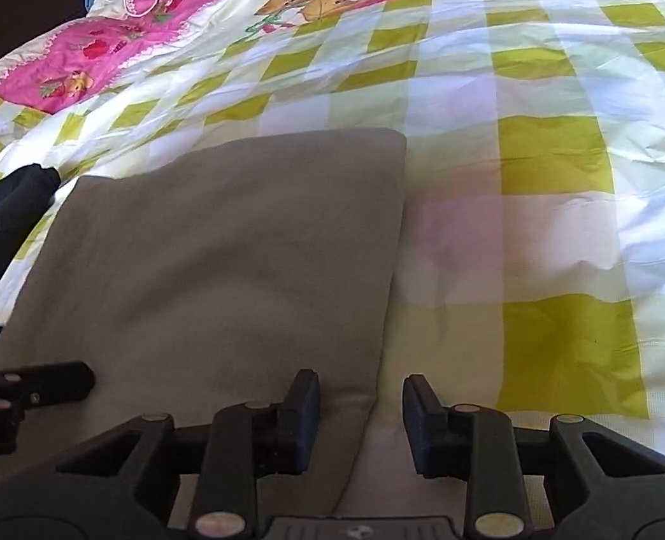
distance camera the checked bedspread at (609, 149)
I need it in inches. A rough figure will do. I'd say 8in.
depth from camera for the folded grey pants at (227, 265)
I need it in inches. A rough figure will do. Estimated at 7in.
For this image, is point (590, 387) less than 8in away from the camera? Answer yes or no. Yes.
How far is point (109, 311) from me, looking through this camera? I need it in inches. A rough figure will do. Close to 7in.
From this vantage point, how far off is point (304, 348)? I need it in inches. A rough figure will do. Somewhere near 6in.
